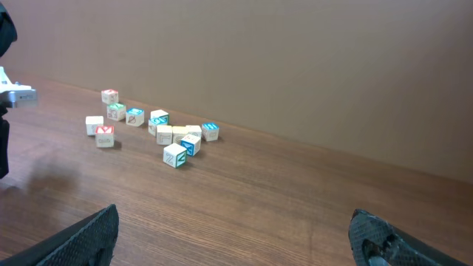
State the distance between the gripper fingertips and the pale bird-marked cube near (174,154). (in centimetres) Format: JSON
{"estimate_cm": 34.1}
